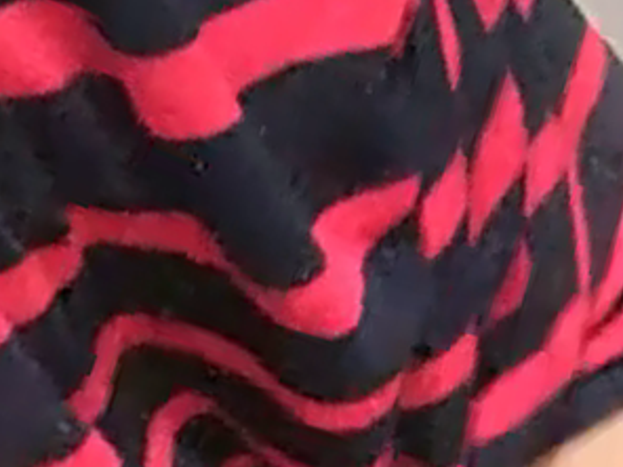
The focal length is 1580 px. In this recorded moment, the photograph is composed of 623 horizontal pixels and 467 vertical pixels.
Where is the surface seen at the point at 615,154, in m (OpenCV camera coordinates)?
(0.054, -0.014, 0.277)

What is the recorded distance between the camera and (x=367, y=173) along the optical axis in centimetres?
20.6

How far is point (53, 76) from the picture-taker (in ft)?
0.553

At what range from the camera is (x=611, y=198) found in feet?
0.905

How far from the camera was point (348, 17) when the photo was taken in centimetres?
19.5

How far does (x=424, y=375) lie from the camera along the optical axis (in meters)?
0.232

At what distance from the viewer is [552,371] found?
265mm

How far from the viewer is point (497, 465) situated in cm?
27.1

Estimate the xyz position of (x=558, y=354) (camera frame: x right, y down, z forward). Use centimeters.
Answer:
(4.1, 2.0, 26.3)

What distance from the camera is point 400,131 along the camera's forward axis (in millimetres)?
205

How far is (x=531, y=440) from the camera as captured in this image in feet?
0.888
